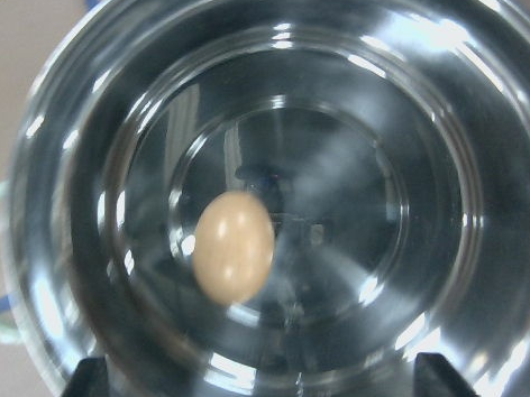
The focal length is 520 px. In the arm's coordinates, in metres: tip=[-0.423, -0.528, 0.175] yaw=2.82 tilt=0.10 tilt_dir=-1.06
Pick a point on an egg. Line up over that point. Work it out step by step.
Egg: pixel (226, 274)
Spot straight below the gripper: (257, 282)
Gap right in the picture ≈ -0.016 m
Gap up in the picture ≈ 0.005 m
Picture right, in the arm's axes = (cos(yaw), sin(yaw)) = (cos(2.82), sin(2.82)) = (-0.949, 0.316)
Picture up, in the arm's axes = (-sin(yaw), cos(yaw)) = (-0.316, -0.949)
Move = gap right × picture right + gap up × picture up = -0.016 × (-0.949, 0.316) + 0.005 × (-0.316, -0.949) = (0.014, -0.010) m
New position = tip + move = (-0.423, -0.528) + (0.014, -0.010) = (-0.409, -0.538) m
Length of the move = √(0.014² + (-0.010)²) = 0.017 m
Lined up before moving (within 0.02 m)? 0.017 < 0.02, so yes
